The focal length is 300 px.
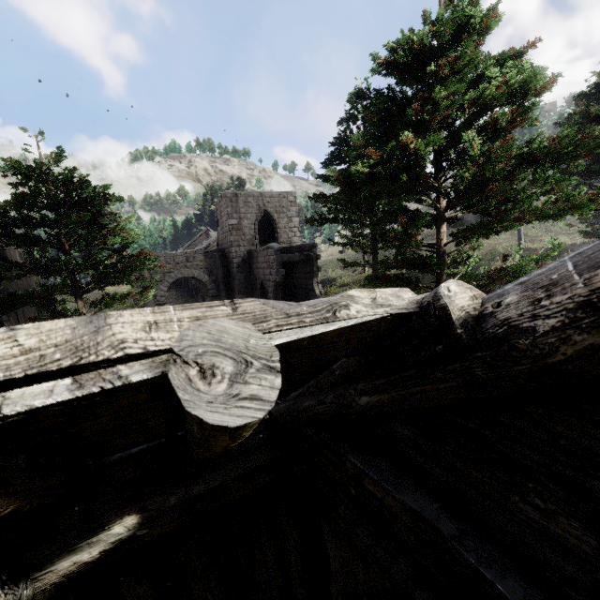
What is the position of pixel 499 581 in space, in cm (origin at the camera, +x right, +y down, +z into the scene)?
(73, 103, 110)

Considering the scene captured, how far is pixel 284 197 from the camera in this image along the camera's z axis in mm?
24766

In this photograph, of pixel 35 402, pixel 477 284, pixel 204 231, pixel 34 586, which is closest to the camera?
pixel 35 402

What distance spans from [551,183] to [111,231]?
1283 cm

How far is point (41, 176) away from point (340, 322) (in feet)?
43.4

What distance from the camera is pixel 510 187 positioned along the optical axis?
5500mm

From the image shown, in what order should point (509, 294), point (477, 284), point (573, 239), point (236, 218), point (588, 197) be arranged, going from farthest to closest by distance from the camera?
point (573, 239)
point (236, 218)
point (477, 284)
point (588, 197)
point (509, 294)

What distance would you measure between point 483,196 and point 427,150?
5.26 feet

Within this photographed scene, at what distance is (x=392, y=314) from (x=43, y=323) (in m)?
1.03

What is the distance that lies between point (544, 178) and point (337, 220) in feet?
38.9

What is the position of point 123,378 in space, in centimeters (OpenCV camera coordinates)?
(-43, 19, 72)

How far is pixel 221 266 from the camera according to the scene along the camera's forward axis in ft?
83.1

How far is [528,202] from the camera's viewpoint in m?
5.59

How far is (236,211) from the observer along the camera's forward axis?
2311 cm

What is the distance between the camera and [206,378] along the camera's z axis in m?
0.72

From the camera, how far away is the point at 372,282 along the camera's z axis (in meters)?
7.65

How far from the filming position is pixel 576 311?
2.63 feet

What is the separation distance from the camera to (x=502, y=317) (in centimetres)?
98

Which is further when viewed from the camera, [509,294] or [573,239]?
[573,239]

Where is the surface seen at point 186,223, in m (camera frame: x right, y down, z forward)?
(-23.34, -15.66, 61.47)

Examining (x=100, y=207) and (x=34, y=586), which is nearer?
(x=34, y=586)

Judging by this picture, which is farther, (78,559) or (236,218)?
(236,218)

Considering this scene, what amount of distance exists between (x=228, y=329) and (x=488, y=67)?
328 inches
